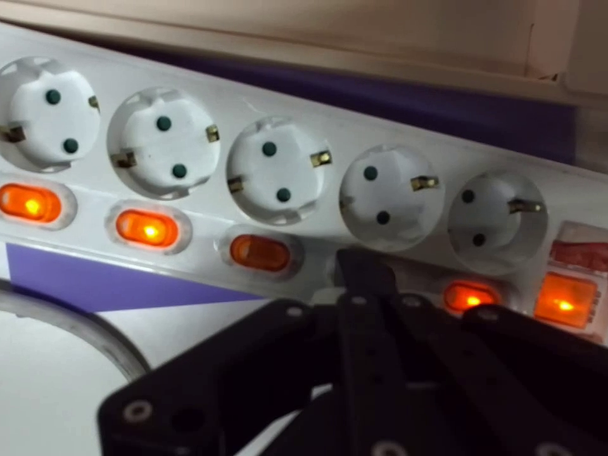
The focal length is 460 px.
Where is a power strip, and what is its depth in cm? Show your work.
Pixel: (280, 178)
Edge pixels: (236, 288), (281, 94)
Apparent span = sqrt((281 - 236)**2 + (288 - 94)**2) = 199 px
Physical span ~ 7.3 cm
Distance = focal length * physical span / apparent span = 460 * 7.3 / 199 = 16.9 cm
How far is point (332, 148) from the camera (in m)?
0.17
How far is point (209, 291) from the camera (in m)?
0.21
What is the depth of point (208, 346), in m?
0.10
